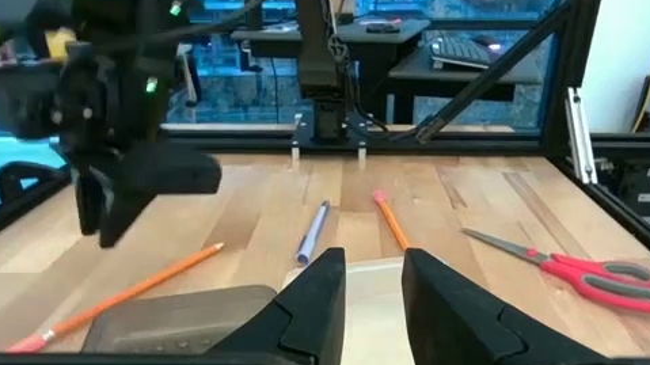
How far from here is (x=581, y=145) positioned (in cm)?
63.0

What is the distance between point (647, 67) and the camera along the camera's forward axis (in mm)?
2913

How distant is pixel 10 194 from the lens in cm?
59.0

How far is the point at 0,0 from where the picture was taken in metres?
0.253

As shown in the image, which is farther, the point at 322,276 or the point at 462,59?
the point at 462,59

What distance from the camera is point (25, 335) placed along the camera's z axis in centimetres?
34.6

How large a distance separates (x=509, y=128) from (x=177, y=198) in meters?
0.597

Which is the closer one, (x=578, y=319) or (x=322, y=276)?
(x=322, y=276)

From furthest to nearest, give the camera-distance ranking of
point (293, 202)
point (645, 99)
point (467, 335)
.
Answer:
point (645, 99) > point (293, 202) > point (467, 335)

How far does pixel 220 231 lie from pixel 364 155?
29.5 cm

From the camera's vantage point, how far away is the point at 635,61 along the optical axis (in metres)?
2.906

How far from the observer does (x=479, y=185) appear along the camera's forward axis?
2.014 feet

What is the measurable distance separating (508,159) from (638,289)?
37.1 centimetres

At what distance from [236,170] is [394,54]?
582mm

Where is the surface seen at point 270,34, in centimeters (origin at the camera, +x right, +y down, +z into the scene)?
(-14.4, -39.3, 118.4)

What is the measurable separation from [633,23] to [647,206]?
2782 mm

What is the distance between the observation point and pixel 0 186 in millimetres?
595

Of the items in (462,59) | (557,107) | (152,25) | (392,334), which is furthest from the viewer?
(462,59)

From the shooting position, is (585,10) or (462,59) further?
(462,59)

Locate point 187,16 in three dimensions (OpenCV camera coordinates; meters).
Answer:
(-0.099, -0.120, 0.324)

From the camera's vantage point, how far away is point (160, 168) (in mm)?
303

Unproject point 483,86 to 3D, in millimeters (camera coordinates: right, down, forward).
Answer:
(245, -148, 674)

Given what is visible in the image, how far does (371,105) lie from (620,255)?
0.789 m
